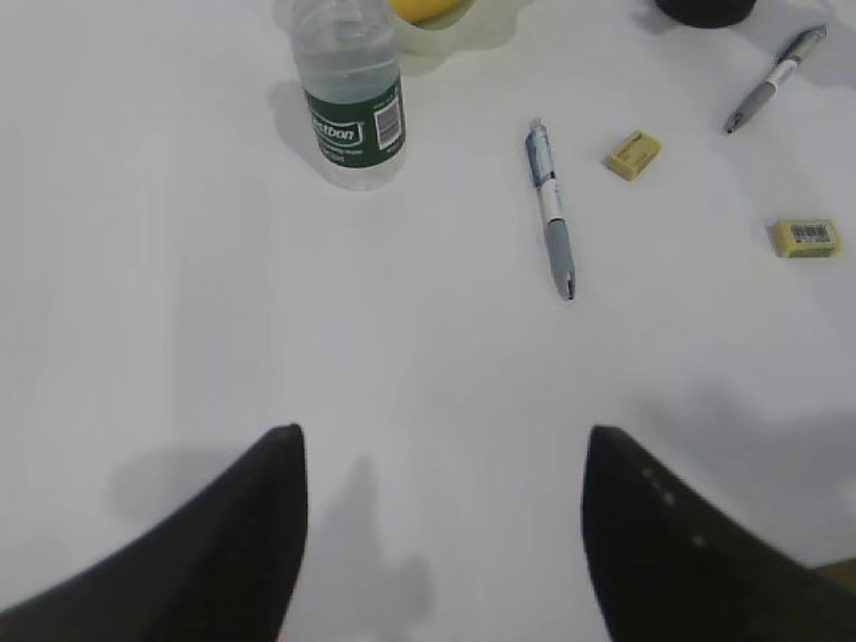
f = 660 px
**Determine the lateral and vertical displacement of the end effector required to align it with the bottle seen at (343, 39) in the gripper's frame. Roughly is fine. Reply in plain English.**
Shift 5 centimetres to the left and 7 centimetres up.

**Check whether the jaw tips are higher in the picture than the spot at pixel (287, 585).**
Yes.

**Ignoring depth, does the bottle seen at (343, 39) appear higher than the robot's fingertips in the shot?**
Yes.

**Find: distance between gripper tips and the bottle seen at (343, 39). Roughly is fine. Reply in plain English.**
29 centimetres in a straight line.

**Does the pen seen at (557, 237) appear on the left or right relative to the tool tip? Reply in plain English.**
From what I can see, right.

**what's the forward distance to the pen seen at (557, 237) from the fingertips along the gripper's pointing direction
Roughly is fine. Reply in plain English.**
The pen seen at (557, 237): 28 centimetres.

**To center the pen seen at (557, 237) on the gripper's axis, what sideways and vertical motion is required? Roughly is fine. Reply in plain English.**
Aligning the claw with the pen seen at (557, 237) in the tool frame takes 7 centimetres to the right and 4 centimetres down.

